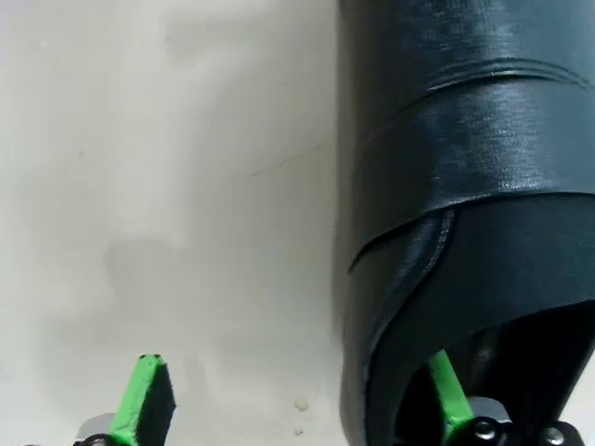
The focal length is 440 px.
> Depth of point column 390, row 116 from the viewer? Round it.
9 cm
